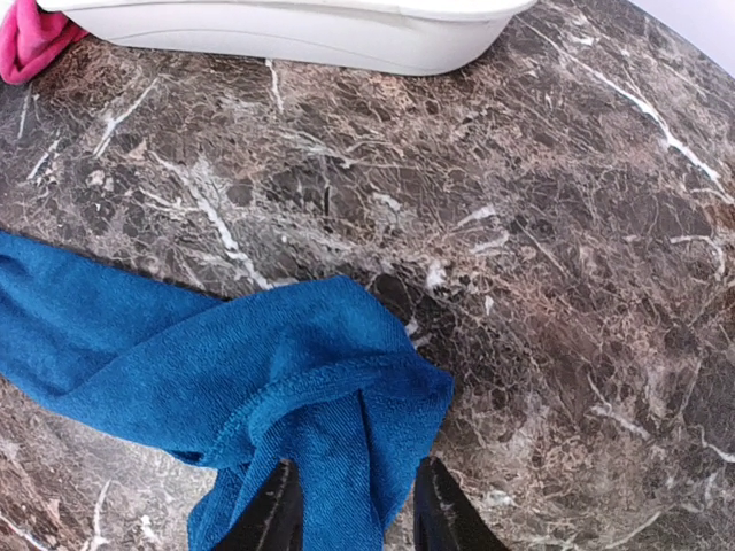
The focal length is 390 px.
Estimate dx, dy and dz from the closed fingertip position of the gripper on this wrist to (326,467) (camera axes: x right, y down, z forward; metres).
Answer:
(-0.013, 0.028, 0.057)

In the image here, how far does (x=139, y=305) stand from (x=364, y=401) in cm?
13.0

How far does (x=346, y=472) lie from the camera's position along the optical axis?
15.1cm

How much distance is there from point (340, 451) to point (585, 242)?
0.554 feet

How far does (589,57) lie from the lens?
22.3 centimetres

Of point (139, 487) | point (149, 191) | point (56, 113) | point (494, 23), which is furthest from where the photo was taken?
point (56, 113)

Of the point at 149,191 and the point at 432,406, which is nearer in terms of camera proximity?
the point at 432,406

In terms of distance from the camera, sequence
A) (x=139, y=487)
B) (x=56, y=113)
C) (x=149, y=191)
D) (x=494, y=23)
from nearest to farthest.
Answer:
(x=494, y=23) → (x=139, y=487) → (x=149, y=191) → (x=56, y=113)

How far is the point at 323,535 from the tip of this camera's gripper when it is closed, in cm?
7.9

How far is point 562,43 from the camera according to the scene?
0.23 meters

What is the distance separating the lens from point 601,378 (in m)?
0.18

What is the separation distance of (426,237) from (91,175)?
8.73 inches

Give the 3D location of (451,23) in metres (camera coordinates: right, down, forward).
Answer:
(0.043, -0.114, 0.150)

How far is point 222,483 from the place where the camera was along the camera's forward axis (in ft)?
0.51

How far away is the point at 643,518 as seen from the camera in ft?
0.53

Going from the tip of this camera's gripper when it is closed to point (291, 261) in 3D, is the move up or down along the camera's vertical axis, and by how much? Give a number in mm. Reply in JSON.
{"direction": "up", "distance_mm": 60}

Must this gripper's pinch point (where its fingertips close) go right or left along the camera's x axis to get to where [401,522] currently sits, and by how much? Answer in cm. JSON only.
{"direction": "right", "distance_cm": 2.2}

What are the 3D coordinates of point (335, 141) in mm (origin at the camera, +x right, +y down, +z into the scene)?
(-12, -76, 213)

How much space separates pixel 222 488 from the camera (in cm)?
15.6

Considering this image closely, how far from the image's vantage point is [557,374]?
0.18 meters

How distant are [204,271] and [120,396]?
0.263 feet

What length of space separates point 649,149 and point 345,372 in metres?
0.24

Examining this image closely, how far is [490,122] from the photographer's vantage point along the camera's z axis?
0.698ft

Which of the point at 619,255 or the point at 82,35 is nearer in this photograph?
the point at 619,255

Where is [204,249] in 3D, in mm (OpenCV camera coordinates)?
(-83, -15, 204)

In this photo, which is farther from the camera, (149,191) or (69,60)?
(69,60)

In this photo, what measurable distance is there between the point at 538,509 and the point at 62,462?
0.28 metres
